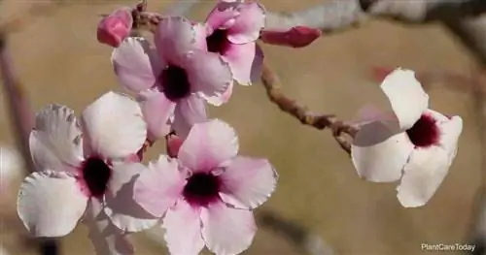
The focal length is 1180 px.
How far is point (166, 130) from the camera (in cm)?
41.8
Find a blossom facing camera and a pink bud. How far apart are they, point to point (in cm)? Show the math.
Blossom facing camera: at (406, 142), depth ≈ 44.2 cm
Pink bud: at (292, 36), depth ≈ 44.5 cm
Offset across the image ≈ 5.9 cm
Depth offset = 44.5 − 44.2 = 0.3 cm
Total distance = √(offset across the image² + depth offset²) = √(5.9² + 0.3²) = 5.9 cm
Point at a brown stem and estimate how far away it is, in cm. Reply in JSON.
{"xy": [304, 111], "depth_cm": 49.6}
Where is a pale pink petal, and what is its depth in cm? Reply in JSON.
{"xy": [51, 204], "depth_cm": 42.5}
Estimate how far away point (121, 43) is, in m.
0.417
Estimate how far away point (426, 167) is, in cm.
44.4
